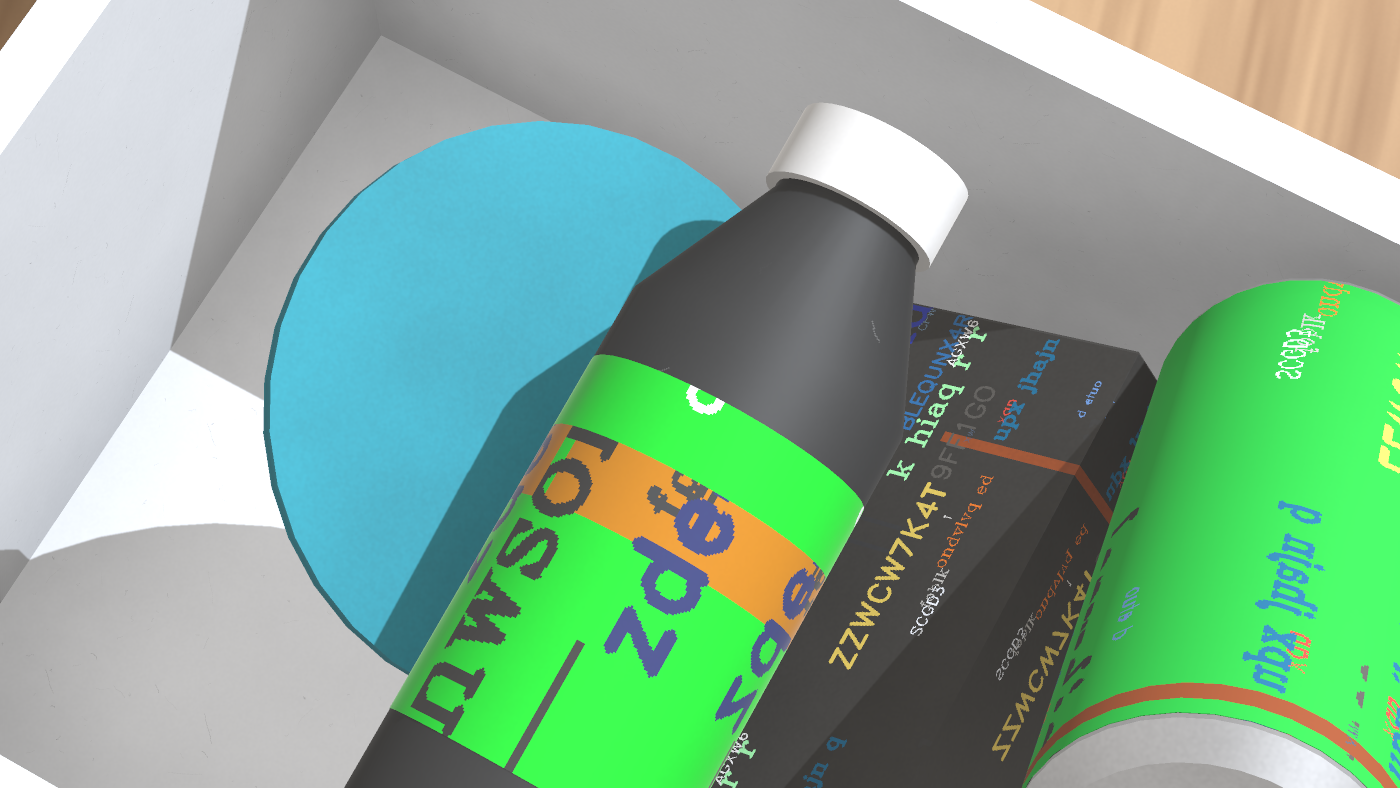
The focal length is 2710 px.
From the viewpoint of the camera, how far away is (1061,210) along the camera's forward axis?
488mm

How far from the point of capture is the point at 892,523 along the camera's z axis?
46.1cm

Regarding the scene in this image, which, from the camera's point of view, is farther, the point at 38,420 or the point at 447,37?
the point at 447,37

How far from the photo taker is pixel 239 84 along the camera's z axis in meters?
0.519

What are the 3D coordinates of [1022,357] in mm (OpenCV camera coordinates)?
(56, -6, 468)

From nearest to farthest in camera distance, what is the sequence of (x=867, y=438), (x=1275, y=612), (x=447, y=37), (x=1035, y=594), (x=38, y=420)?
(x=1275, y=612) < (x=867, y=438) < (x=1035, y=594) < (x=38, y=420) < (x=447, y=37)

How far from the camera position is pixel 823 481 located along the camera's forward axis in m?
0.410

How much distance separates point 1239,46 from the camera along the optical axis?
0.584m

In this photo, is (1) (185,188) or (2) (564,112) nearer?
(1) (185,188)

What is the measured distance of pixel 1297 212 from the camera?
44.5cm

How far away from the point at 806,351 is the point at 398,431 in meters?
0.072

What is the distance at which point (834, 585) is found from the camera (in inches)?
18.11

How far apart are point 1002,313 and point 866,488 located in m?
0.128

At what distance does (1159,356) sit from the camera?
20.46 inches

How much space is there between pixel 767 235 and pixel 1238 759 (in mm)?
122

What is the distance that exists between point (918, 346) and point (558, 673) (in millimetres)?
115

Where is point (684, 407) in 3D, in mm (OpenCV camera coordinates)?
(-2, 2, 405)

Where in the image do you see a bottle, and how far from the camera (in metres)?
[688, 489], 0.402 metres
